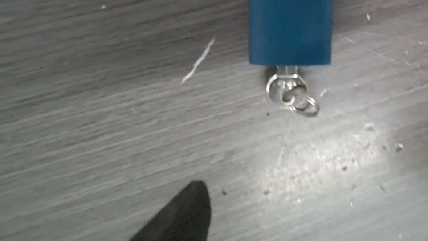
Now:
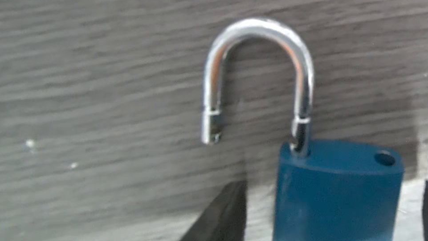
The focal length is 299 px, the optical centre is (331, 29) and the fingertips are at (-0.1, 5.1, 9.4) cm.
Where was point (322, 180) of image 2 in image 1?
out of view
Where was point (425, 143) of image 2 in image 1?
out of view
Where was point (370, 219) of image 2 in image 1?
[314, 18]
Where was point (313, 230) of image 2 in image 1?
[275, 27]
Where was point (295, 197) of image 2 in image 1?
[260, 5]
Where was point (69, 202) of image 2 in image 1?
[100, 36]
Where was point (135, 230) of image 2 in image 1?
[150, 58]
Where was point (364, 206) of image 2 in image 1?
[309, 8]
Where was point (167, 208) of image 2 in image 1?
[172, 40]
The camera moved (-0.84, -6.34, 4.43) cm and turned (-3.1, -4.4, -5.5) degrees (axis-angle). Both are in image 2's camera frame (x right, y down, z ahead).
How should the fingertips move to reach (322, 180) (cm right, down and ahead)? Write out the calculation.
In image 1: out of view, so can't triangulate
Depth by eye ≈ 8.4 cm
Right of the camera ≈ -0.3 cm
Down from the camera ≈ 4.0 cm
From the fingertips = (right, down, depth) − fingertips = (-0.3, 4.0, 8.4) − (-0.1, 5.1, 9.4) = (-0.2, -1.1, -1.0) cm
Would the fingertips close on that exact spot? maybe
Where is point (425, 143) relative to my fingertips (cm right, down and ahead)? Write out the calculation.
In image 1: out of view, so can't triangulate
Depth by eye ≈ 10.2 cm
Right of the camera ≈ 3.2 cm
Down from the camera ≈ 3.6 cm
From the fingertips = (right, down, depth) − fingertips = (3.2, 3.6, 10.2) − (-0.1, 5.1, 9.4) = (3.3, -1.5, 0.8) cm
Would the fingertips close on that exact spot? maybe
